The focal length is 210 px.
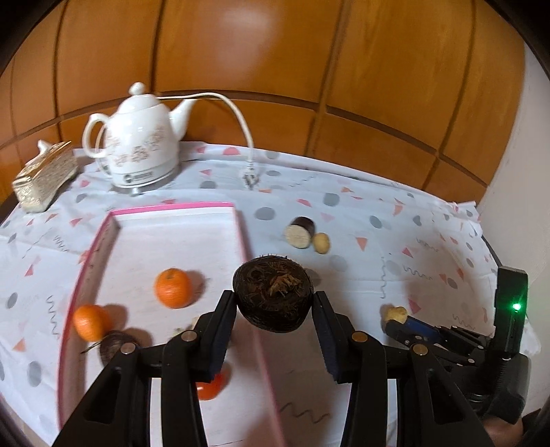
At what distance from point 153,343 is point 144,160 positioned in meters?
0.29

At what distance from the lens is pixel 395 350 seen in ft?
0.23

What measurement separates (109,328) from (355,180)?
0.53 m

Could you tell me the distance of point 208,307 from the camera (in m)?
0.20

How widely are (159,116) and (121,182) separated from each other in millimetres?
136

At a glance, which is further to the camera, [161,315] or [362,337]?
[161,315]

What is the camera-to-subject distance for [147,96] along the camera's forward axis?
26.0 centimetres

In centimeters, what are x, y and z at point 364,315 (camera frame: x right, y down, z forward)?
(10.7, 9.0, 22.0)

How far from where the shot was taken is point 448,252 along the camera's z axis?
1.199 ft

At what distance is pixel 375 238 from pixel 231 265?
0.25 meters

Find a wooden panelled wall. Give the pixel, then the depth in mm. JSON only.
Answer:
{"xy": [275, 69], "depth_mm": 328}

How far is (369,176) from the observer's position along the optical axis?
493 millimetres

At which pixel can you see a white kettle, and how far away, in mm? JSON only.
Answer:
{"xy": [139, 144], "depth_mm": 270}

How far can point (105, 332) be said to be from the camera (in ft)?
0.42

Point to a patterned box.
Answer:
(43, 177)

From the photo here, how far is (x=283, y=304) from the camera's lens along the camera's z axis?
4.37 inches

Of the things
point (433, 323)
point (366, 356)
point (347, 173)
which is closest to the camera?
point (366, 356)

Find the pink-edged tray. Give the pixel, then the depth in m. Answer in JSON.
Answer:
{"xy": [172, 208], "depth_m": 0.264}

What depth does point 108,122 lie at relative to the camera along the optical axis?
0.811 ft

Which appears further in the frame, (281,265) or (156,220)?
(156,220)

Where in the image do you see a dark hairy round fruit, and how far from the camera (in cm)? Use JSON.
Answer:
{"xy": [273, 294], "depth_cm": 11.3}

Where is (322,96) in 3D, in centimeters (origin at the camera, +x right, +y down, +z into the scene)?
(10.6, -30.8, 37.3)

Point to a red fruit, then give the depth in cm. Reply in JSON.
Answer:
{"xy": [211, 387], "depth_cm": 12.5}
